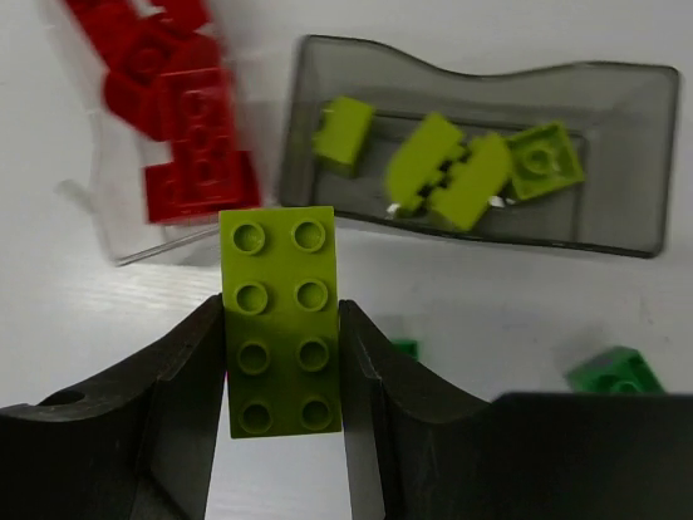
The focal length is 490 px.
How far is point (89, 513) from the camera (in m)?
0.058
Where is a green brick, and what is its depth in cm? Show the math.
Location: (279, 251)
Opposite edges: (276, 208), (285, 434)
Apparent size = √((285 - 276)² + (434 - 208)²) = 226 px
Actual size ≈ 6.2 cm
Distance = focal length · actual size / apparent size = 490 · 6.2 / 226 = 13.4 cm
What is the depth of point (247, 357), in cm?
13.3
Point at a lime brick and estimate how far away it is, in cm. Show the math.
Location: (339, 138)
Opposite edges: (322, 129), (363, 142)
Apparent size = √((363 - 322)² + (142 - 129)²) = 43 px
Actual size ≈ 2.1 cm
Distance = focal length · actual size / apparent size = 490 · 2.1 / 43 = 23.9 cm
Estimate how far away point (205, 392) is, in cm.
10.8
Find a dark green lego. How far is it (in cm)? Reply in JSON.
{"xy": [615, 371], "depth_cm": 23.1}
